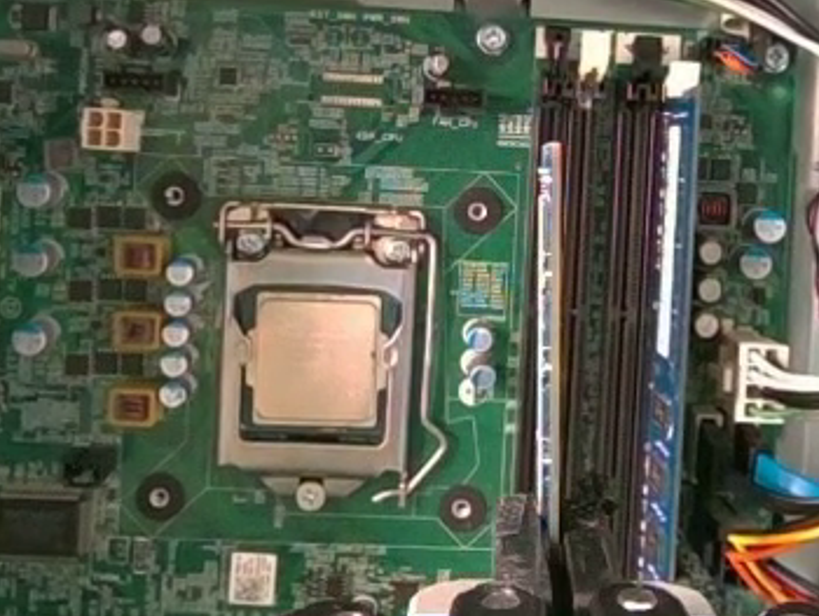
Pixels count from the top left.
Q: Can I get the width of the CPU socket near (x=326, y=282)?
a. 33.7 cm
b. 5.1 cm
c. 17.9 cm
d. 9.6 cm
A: b
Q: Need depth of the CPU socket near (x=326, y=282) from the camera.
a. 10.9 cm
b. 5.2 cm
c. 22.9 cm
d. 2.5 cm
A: c
